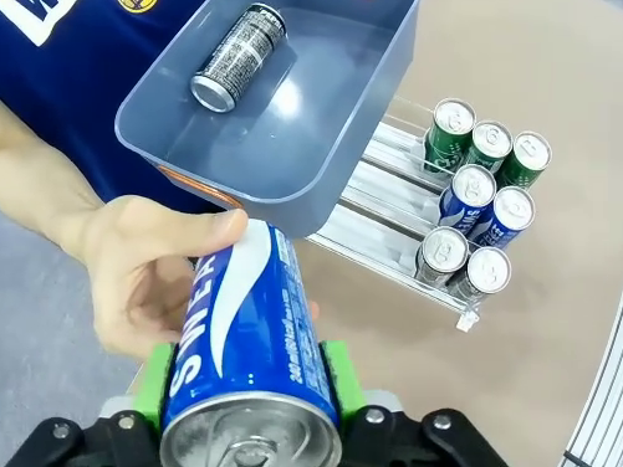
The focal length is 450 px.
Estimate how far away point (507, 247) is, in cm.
56.1
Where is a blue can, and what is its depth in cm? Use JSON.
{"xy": [244, 332], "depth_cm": 12.6}
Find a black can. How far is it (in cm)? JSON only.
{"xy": [239, 56], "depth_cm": 42.2}
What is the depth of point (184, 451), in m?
0.11
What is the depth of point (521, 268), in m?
0.55
